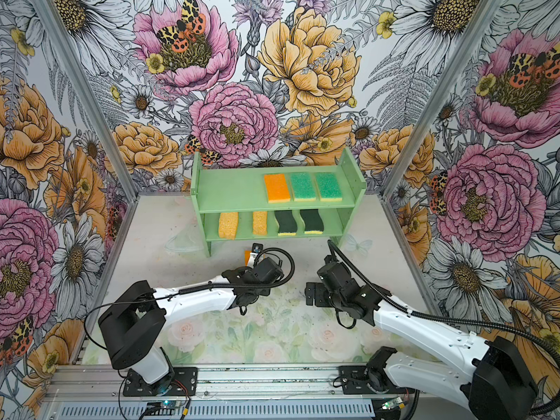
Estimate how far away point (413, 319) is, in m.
0.513
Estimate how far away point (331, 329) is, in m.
0.848
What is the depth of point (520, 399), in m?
0.419
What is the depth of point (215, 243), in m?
1.070
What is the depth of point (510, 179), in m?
0.691
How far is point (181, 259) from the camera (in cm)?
101.6
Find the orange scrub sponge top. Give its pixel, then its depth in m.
(278, 191), 0.842 m
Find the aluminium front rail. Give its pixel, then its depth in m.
(232, 381), 0.765 m
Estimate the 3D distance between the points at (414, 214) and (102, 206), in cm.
125.3
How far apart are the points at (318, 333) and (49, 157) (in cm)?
95.8
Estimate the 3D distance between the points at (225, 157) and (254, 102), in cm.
26.9
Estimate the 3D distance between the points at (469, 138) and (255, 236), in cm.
73.6
